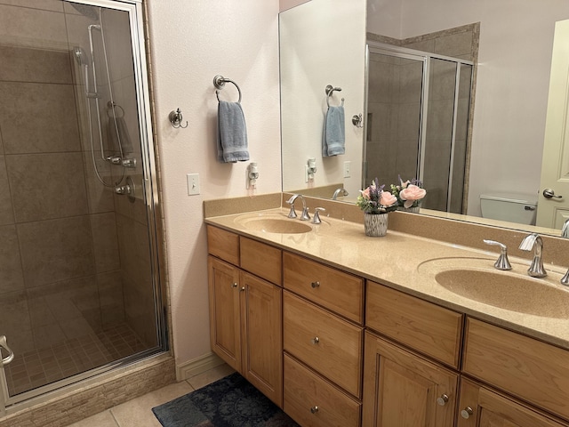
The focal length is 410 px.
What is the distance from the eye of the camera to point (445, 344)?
1.15 metres

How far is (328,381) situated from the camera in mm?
1575

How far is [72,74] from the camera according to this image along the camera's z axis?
7.02 ft

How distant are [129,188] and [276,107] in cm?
96

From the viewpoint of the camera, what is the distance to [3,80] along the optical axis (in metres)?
2.06

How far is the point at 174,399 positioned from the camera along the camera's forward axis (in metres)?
2.11

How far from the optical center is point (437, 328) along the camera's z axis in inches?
45.8

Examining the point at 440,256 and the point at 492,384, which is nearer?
the point at 492,384

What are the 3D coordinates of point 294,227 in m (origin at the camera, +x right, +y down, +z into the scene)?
(0.06, 0.07, 2.21)

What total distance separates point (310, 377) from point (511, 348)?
863 millimetres

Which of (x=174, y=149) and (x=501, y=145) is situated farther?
(x=174, y=149)

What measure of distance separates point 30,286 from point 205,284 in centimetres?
103

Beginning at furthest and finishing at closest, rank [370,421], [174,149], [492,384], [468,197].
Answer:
[174,149] > [468,197] > [370,421] > [492,384]

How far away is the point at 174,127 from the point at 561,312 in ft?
5.74

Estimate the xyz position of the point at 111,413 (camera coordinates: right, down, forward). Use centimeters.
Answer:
(-86, 99, 202)

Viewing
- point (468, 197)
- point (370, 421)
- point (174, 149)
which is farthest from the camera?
point (174, 149)

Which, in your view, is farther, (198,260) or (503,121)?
(198,260)

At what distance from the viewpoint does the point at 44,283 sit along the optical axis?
2395mm

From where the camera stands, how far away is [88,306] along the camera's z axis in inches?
97.0

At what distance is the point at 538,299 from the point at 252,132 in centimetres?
162

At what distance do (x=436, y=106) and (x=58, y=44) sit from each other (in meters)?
1.90

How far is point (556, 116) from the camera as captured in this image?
138cm

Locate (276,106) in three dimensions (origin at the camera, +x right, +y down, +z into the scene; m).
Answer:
(-0.05, -0.64, 2.42)
